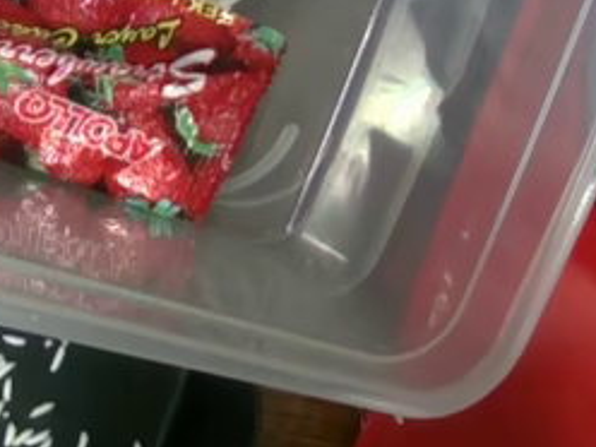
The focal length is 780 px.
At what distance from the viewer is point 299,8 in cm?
21.3

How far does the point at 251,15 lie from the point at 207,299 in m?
0.086

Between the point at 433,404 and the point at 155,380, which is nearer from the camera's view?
the point at 433,404

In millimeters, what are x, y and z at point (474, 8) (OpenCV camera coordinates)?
(51, -61, 227)

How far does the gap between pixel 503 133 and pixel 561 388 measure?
10.5 centimetres

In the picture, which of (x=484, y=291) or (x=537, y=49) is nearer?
(x=484, y=291)

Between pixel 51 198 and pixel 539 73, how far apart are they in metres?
0.135

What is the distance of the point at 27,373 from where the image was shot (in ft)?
0.686

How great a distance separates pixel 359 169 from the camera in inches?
8.87

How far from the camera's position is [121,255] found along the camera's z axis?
0.557 feet

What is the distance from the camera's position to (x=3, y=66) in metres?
0.184

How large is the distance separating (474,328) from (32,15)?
0.375ft

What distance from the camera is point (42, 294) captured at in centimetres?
11.3

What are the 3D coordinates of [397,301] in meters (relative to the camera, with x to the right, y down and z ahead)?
(0.029, 0.023, 0.224)

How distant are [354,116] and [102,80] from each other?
71 millimetres

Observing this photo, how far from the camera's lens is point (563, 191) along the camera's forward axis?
134 mm

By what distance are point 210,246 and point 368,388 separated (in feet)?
0.291

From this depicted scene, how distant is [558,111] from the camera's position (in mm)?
142

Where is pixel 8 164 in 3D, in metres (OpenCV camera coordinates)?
(-0.069, -0.014, 0.194)

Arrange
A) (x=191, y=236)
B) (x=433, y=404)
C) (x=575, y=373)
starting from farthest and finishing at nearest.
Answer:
(x=575, y=373) → (x=191, y=236) → (x=433, y=404)

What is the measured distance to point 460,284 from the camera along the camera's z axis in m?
0.148

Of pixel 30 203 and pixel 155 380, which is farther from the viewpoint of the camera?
pixel 155 380

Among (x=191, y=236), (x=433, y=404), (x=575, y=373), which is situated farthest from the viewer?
(x=575, y=373)
